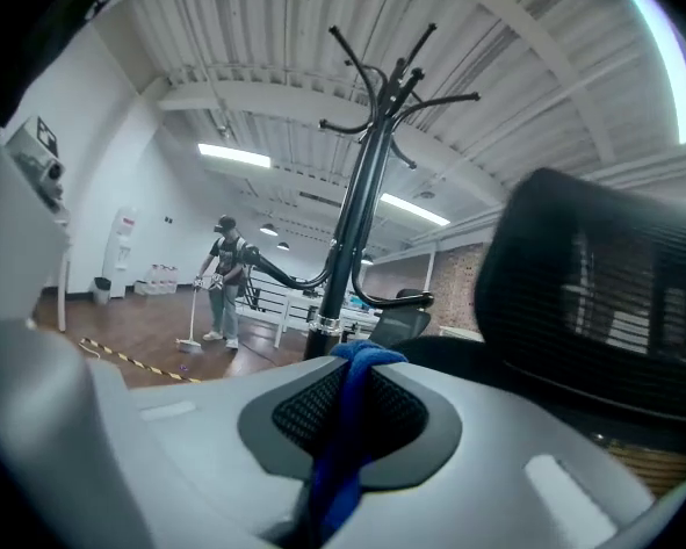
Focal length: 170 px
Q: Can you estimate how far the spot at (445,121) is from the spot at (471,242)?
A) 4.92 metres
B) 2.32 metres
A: B
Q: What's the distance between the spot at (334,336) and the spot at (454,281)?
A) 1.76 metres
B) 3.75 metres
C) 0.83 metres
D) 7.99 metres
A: B
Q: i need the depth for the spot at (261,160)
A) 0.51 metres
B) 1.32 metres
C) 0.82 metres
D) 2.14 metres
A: D
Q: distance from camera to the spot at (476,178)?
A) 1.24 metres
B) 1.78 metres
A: B
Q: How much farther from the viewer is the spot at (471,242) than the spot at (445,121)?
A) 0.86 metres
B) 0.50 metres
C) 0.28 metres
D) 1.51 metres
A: D
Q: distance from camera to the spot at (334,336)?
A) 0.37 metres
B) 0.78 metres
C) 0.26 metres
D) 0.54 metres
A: C
